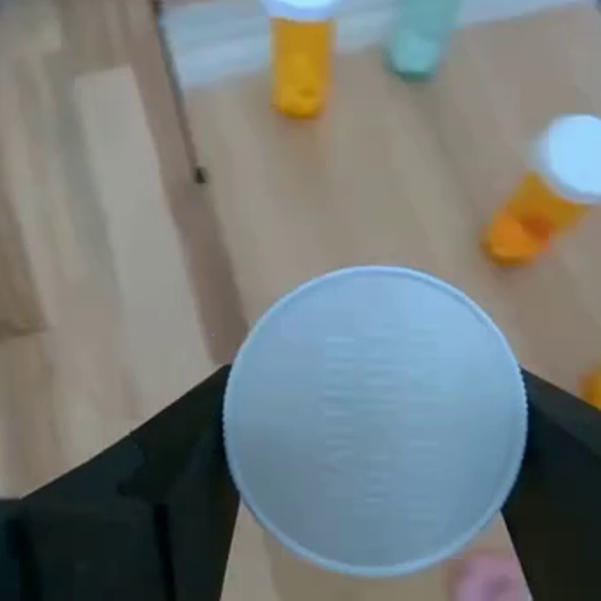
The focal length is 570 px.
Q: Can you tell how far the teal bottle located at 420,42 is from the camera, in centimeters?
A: Approximately 22.2 centimeters.
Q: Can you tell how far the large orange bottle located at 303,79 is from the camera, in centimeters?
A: Approximately 21.3 centimeters.
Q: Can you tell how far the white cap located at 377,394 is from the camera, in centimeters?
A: Approximately 8.3 centimeters.
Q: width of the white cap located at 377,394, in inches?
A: About 1.8 inches across.
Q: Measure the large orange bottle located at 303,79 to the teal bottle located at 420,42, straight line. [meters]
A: Estimated: 0.050 meters.
